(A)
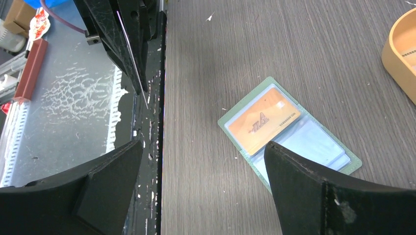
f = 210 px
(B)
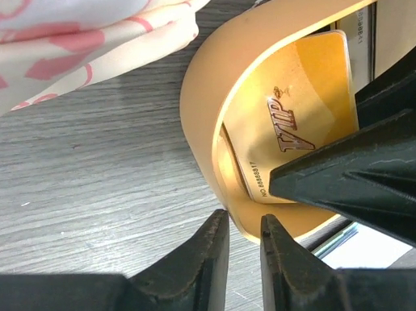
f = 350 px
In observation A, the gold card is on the right.
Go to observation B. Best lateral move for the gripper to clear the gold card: left.
